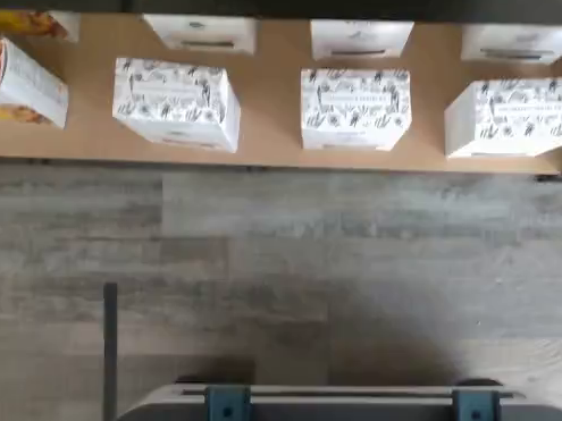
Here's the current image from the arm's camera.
Of the pair pixel [259, 411] and pixel [402, 139], the one farther out is pixel [402, 139].
From the look of it, pixel [221, 263] is 1006 millimeters from the camera.
The image puts pixel [175, 149] at a depth of 943 millimeters.
